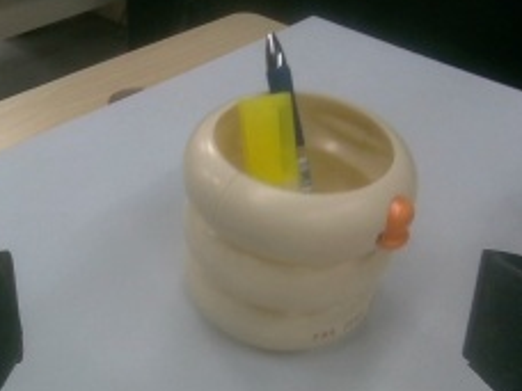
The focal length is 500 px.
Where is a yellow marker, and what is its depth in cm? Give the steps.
Pixel: (264, 110)
Opposite edges: (244, 144), (294, 139)
Size in pixels = sqrt((294 - 244)**2 + (144 - 139)**2) = 50 px
Real size ~ 2.3 cm
Depth = focal length * real size / size in pixels = 500 * 2.3 / 50 = 23.0 cm
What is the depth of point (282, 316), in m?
0.230
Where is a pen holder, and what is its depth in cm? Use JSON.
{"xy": [291, 248], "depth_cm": 19.4}
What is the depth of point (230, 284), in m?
0.226
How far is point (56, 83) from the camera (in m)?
0.484
